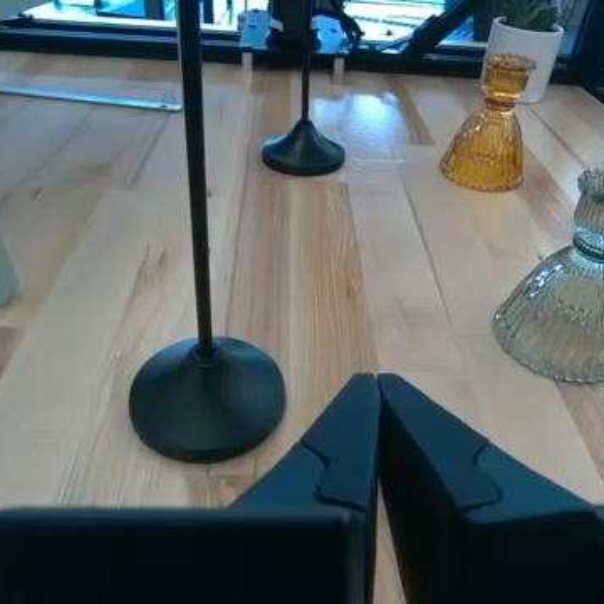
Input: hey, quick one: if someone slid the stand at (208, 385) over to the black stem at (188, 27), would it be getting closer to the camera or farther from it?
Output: closer
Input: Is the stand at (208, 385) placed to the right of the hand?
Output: no
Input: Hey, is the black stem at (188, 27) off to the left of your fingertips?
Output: yes
